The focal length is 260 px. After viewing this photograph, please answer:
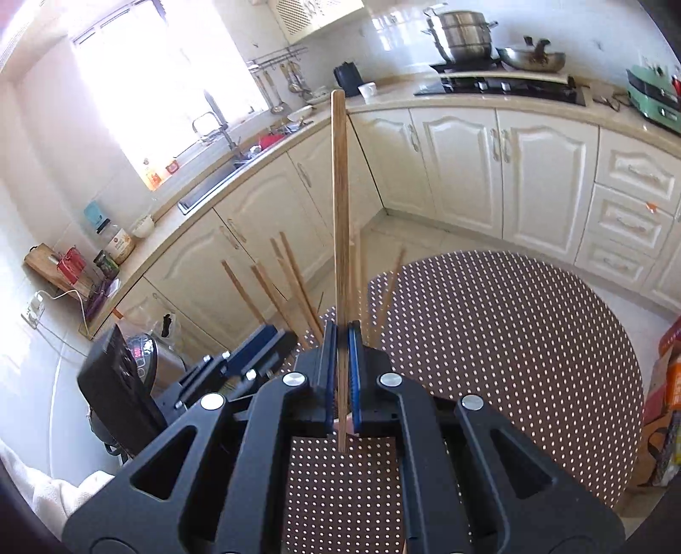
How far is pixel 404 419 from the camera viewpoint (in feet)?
0.200

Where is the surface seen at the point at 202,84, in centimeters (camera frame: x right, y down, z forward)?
(-84.6, -111.6, 115.4)

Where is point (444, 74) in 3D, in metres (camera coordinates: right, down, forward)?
(0.413, -0.760, 0.774)

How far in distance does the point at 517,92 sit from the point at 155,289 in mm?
1545

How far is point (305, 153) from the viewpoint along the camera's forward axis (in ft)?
3.656

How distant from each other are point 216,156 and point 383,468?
1.573 m

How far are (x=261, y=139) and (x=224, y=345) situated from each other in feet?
3.564

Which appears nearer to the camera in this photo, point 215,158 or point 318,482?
point 318,482

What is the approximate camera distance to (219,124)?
1210 millimetres

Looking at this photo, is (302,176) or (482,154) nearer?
(482,154)

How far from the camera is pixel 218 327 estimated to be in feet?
3.670

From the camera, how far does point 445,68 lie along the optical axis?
0.775m

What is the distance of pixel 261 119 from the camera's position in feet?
4.570

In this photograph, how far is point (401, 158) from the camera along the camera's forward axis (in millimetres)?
1160

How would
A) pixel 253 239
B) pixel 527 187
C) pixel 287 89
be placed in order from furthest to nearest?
pixel 287 89 > pixel 253 239 > pixel 527 187

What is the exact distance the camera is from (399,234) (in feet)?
4.690

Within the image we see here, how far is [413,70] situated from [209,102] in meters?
1.230
